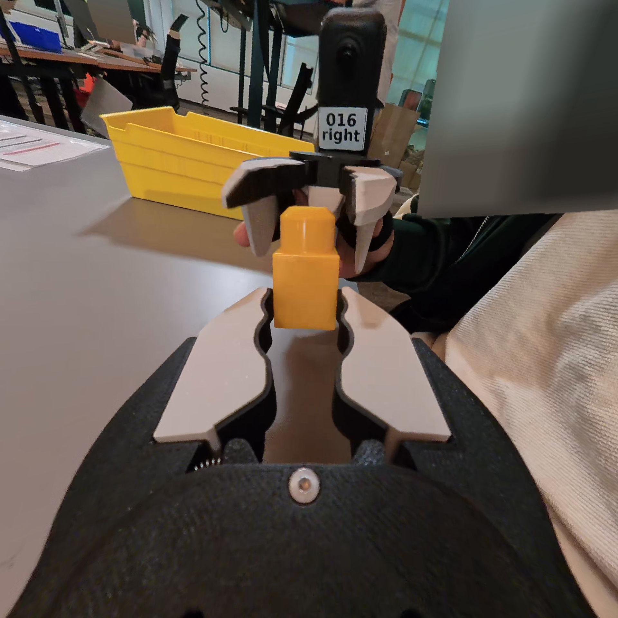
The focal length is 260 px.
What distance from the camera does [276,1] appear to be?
1.204m

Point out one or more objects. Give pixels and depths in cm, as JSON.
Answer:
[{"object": "yellow bin", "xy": [200, 160], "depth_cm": 35.8}, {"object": "grey table", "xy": [100, 301], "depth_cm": 23.8}, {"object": "orange block", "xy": [304, 291], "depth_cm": 12.4}]

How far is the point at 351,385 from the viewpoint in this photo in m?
0.075

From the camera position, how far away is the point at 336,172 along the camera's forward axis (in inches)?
7.57

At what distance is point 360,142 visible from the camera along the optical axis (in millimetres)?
216

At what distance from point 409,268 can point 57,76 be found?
9.629 feet

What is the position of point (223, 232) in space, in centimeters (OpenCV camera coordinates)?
(-12.6, -11.2, 38.1)

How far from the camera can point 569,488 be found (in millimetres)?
158

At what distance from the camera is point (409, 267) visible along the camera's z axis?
302mm

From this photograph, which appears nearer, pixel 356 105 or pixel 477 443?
pixel 477 443

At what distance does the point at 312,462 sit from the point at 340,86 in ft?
0.878

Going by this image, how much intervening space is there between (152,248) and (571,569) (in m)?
0.443

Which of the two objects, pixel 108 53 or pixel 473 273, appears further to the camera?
pixel 108 53

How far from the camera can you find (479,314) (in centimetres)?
24.7

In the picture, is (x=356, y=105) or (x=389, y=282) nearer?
(x=356, y=105)

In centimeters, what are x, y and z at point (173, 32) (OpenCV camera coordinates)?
(-147.7, -302.0, 283.0)

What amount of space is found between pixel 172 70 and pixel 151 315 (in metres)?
4.079

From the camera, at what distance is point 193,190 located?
1.279ft
